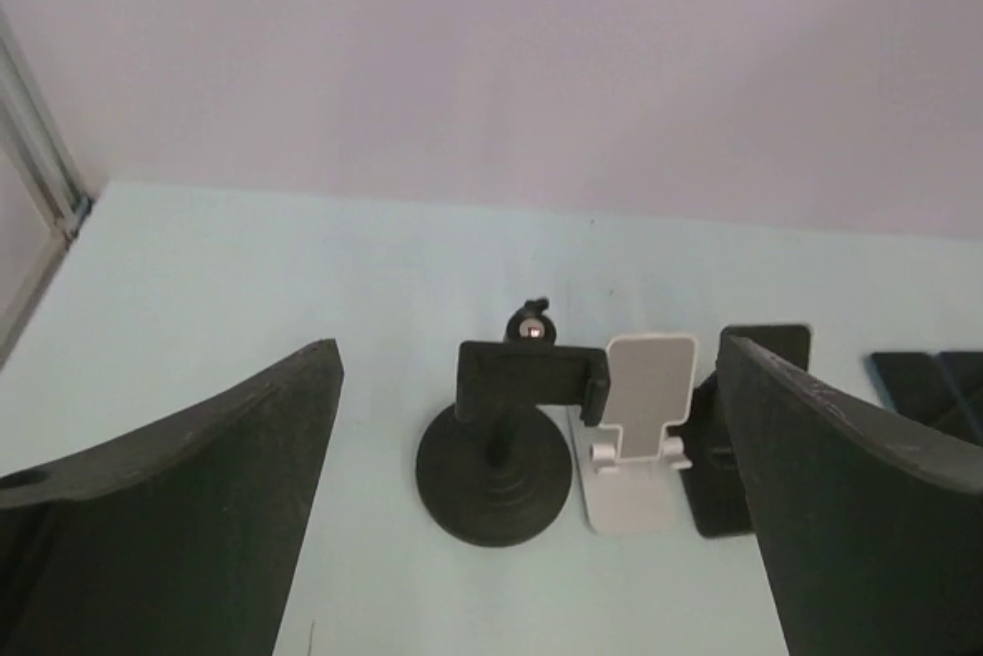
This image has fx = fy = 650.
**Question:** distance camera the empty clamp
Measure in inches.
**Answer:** 12.5 inches

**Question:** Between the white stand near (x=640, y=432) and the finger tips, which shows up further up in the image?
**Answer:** the finger tips

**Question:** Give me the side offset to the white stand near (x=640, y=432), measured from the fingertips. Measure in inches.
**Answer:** right by 2.8 inches

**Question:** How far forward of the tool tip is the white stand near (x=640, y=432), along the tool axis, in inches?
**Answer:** 4.3 inches

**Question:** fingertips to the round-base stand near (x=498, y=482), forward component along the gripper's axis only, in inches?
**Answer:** 3.3 inches

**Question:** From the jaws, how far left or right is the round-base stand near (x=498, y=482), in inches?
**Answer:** left by 0.9 inches

